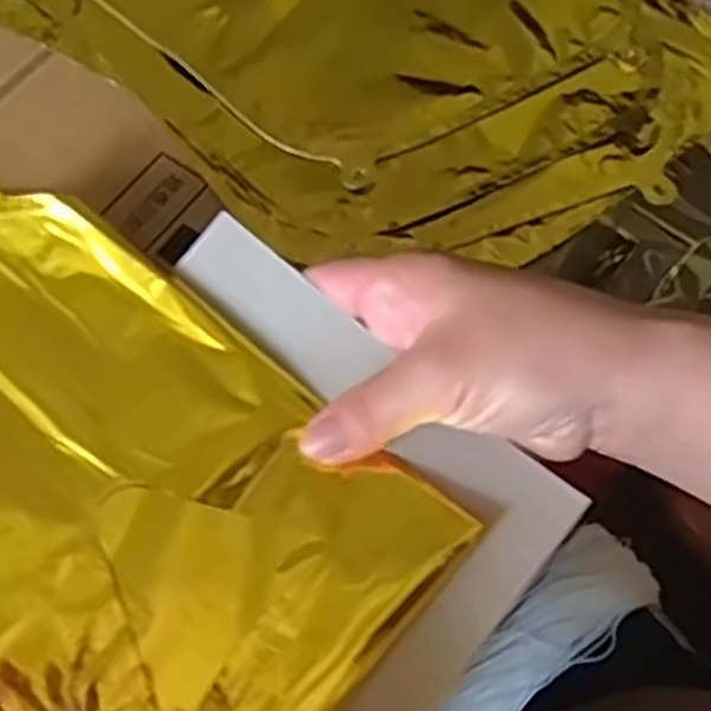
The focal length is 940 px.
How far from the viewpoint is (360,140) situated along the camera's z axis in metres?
0.42

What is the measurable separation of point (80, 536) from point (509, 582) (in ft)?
0.47

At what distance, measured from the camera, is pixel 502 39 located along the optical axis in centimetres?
45.6

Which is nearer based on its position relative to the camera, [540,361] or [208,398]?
[540,361]

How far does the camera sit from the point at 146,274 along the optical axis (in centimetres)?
33.3

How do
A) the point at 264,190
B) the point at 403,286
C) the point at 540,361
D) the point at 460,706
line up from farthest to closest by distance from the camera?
1. the point at 460,706
2. the point at 264,190
3. the point at 403,286
4. the point at 540,361

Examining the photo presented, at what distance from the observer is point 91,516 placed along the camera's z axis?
31.0 cm

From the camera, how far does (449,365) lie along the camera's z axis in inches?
11.48

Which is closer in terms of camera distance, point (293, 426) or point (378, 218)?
point (293, 426)

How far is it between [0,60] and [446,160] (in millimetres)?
206

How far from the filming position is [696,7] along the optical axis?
48.1cm

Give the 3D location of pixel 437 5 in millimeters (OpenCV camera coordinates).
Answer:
(40, -170, 457)

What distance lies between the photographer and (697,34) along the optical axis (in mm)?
467

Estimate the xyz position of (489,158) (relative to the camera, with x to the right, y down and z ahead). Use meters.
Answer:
(0.060, -0.089, 0.424)

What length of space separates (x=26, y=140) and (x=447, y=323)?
0.22m

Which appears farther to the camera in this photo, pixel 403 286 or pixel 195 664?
pixel 403 286

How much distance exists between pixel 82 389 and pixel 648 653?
0.35m

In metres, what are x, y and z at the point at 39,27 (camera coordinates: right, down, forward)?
(-0.147, -0.152, 0.431)

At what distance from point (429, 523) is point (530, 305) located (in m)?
0.08

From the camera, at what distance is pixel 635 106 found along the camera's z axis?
446 mm

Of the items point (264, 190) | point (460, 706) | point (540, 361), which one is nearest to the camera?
point (540, 361)

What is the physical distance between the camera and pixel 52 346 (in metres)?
0.33

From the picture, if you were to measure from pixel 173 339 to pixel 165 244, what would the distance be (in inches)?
2.90
